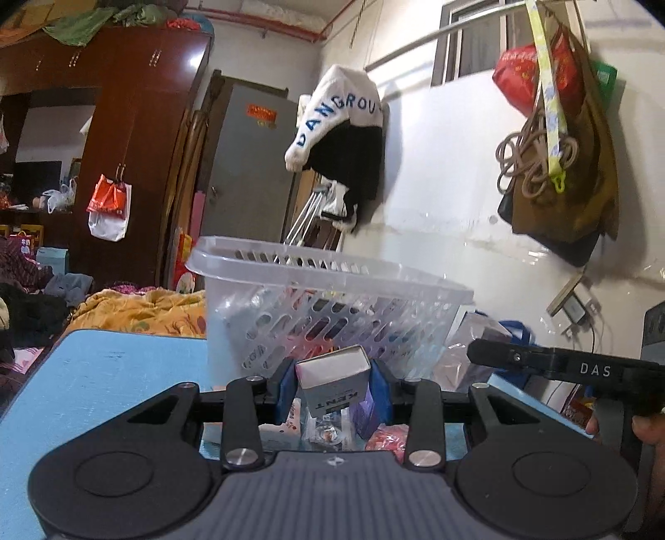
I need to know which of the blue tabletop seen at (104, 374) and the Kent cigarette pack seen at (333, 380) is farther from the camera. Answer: The blue tabletop.
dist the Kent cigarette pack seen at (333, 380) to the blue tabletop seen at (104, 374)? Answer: 24.0 cm.
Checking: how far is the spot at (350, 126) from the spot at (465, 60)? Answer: 66.1 cm.
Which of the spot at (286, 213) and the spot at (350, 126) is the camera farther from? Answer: The spot at (286, 213).
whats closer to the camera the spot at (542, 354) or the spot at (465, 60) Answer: The spot at (542, 354).
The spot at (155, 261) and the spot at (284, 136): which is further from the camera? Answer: The spot at (284, 136).
